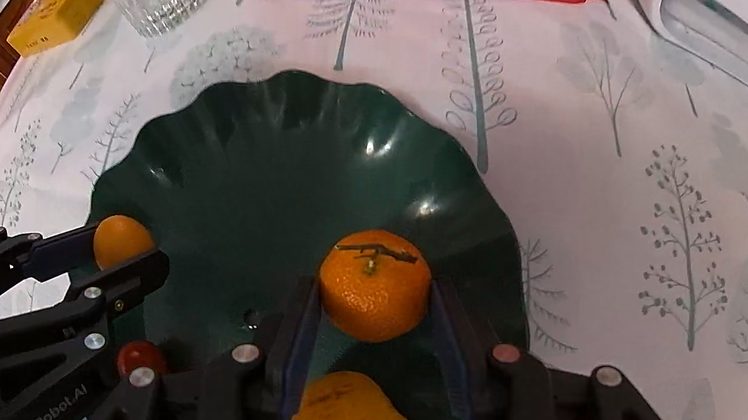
Q: Across the image, toward the dark green plate located at (245, 185), which way does the small orange located at (374, 277) need to go? Left or right?
A: left
Q: Is the width of the small orange located at (374, 277) small enough for fingers that open to 7 cm? Yes or no?
A: yes
Q: Measured from the dark green plate located at (245, 185), is the small orange located at (374, 277) up or down in the camera frame?
A: down
Q: The dark green plate located at (245, 185) stays put while the small orange located at (374, 277) is moved to it. Is that move closer to the camera or farther from the camera?
A: farther
